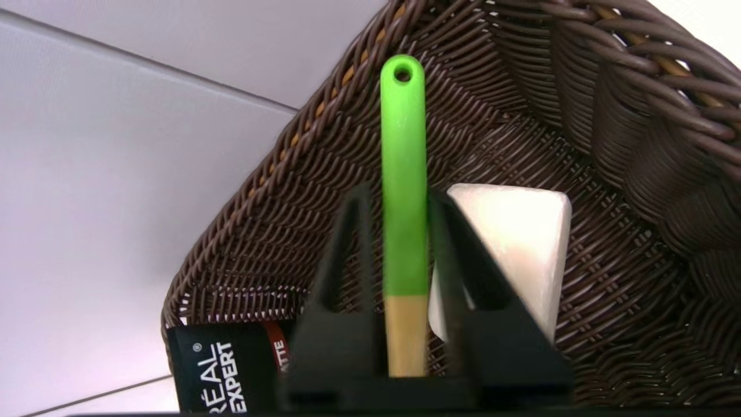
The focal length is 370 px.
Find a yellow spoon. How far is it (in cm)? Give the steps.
Pixel: (404, 173)
Opposite edges: (382, 216), (427, 215)
Size in pixels = sqrt((427 - 382)^2 + (216 - 215)^2) = 45 px
Actual size: about 1.5 cm
Distance from the camera = focal length * actual size / size in pixels = 370 * 1.5 / 45 = 12.3 cm
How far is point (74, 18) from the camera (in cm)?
10.9
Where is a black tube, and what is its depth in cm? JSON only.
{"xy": [226, 370], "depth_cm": 17.2}
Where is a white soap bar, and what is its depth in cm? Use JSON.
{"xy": [520, 248], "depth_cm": 17.1}
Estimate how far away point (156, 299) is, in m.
0.273
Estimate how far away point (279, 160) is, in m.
0.187
